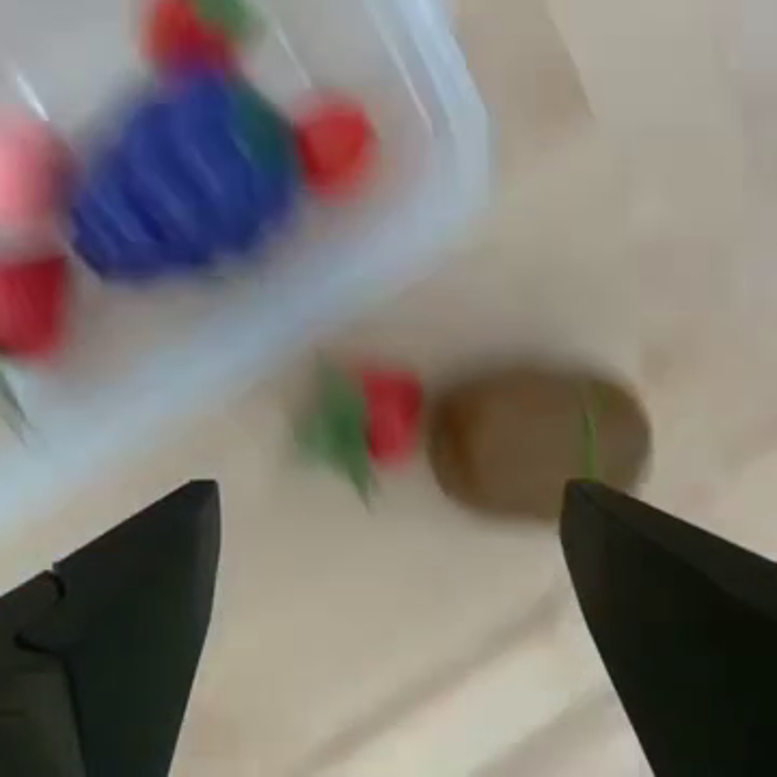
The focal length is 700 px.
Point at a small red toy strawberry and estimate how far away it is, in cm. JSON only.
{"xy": [359, 430], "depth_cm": 19.6}
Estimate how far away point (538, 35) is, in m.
0.208
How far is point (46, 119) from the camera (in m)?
0.189
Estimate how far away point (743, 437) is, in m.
0.252
